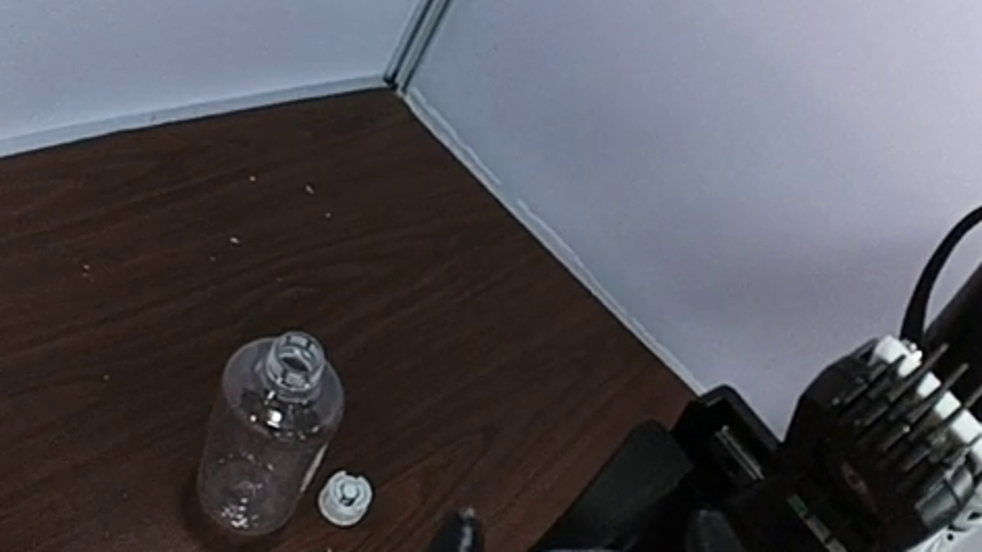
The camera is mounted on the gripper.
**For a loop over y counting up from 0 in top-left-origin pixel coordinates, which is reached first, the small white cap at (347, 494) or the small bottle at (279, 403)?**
the small bottle

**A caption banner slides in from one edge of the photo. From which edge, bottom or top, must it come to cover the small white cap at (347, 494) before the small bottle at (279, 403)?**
bottom

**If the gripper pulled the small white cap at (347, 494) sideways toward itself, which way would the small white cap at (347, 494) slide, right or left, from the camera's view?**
right

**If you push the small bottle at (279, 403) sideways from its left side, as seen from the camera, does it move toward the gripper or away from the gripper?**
toward the gripper

